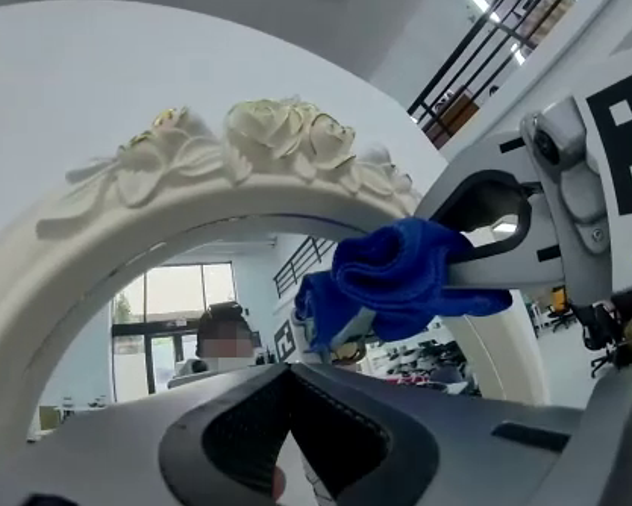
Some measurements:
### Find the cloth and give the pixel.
(397,284)

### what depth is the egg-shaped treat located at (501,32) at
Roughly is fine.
egg-shaped treat not visible

